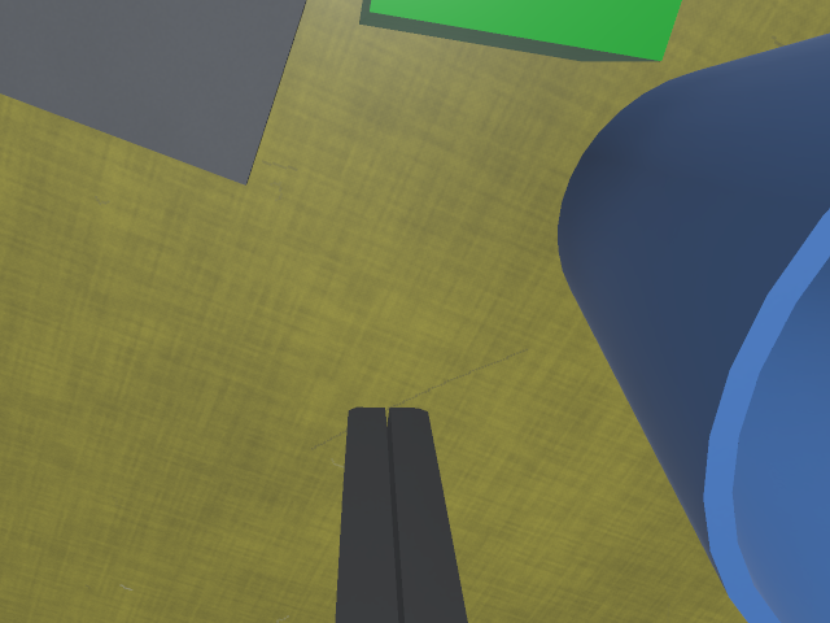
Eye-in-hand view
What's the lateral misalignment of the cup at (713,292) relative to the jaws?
Right 31 mm

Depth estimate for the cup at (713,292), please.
64 mm

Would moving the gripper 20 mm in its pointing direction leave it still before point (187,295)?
Yes

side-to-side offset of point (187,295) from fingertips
Left 45 mm

